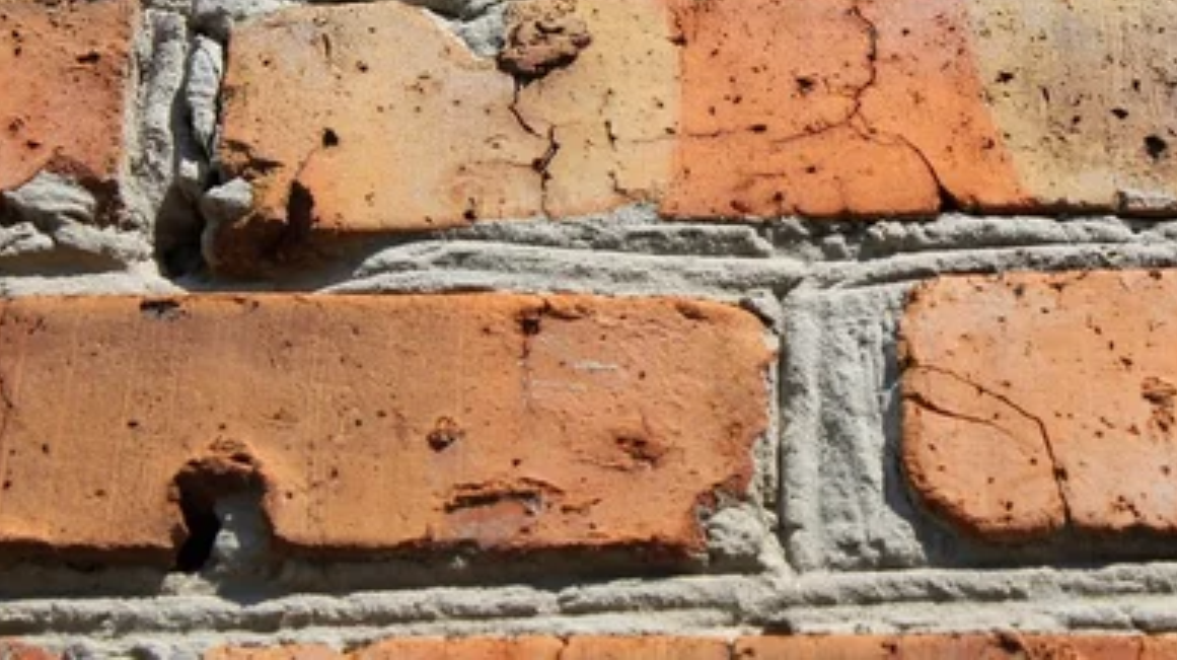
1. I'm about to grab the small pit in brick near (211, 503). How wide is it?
Approximately 0.7 inches.
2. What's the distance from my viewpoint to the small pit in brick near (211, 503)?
Approximately 28.3 inches.
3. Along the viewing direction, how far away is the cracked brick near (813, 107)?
Approximately 29.3 inches.
